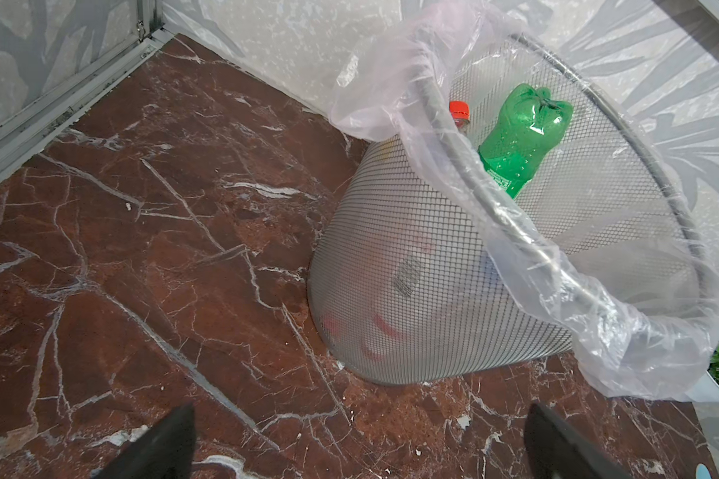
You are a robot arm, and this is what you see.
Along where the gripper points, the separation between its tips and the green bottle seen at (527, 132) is 25.3 cm.
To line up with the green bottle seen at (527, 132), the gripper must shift right.
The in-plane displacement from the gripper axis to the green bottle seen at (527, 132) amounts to 16.0 cm right and 2.9 cm up.
